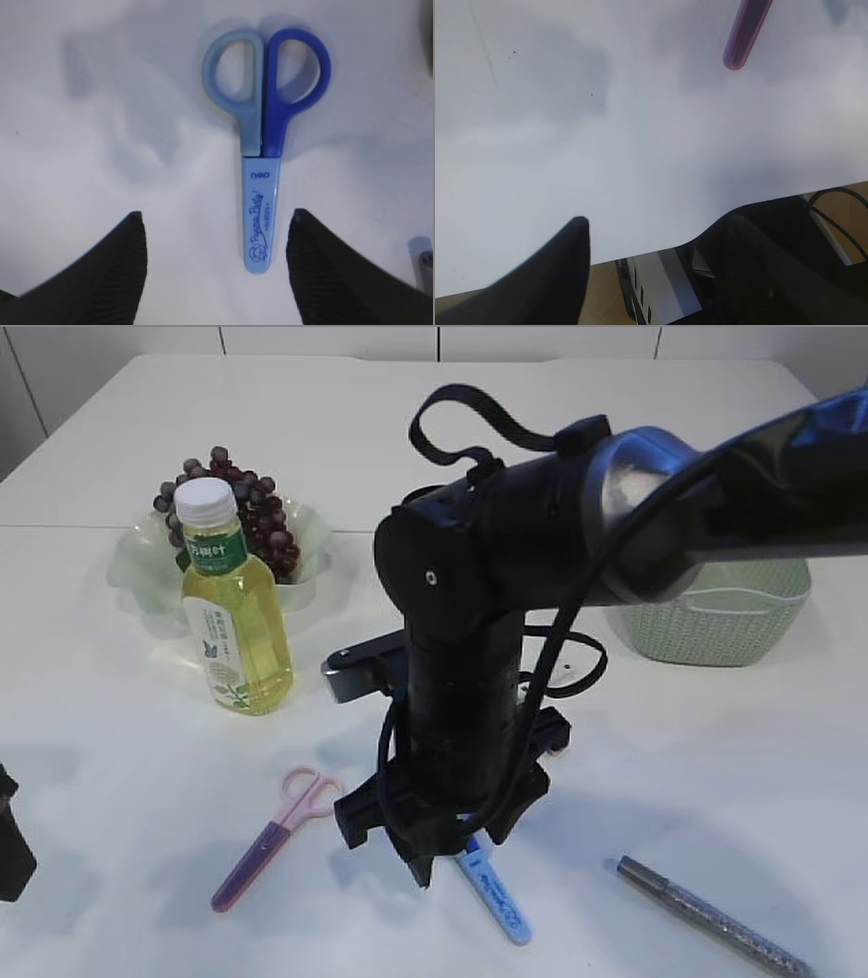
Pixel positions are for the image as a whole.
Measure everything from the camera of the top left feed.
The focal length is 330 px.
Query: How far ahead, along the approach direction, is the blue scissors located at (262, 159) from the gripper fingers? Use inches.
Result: The blue scissors located at (262, 159) is 1.4 inches ahead.
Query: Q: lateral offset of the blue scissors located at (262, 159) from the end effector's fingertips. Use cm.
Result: Should be 2.3 centimeters to the right.
